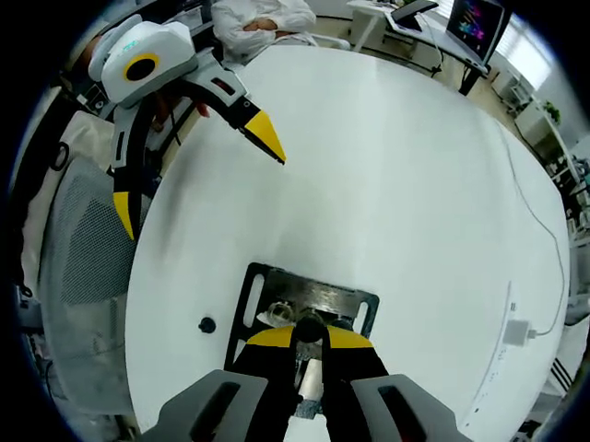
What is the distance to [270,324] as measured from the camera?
0.14 m

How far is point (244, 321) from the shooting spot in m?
0.18

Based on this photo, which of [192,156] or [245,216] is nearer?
[245,216]

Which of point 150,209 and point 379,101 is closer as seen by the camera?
point 150,209

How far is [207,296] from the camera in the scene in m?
0.19

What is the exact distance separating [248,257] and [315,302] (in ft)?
0.30

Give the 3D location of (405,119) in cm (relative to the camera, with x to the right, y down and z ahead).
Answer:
(16.1, -18.4, 24.4)

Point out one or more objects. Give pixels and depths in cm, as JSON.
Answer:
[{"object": "small dark rubber stopper", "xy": [311, 326], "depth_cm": 11.9}]

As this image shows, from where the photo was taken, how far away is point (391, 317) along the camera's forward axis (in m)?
0.18

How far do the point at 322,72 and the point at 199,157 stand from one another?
0.901 ft

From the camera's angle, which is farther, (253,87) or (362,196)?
(253,87)

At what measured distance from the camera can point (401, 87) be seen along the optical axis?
0.27m

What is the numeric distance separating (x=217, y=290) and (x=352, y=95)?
34.5cm

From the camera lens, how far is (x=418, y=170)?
0.721 ft

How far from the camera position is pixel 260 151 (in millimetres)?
229

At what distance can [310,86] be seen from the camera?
264 millimetres

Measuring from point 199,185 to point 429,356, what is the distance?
357mm

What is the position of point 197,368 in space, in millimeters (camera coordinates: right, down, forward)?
(-126, 160, 165)
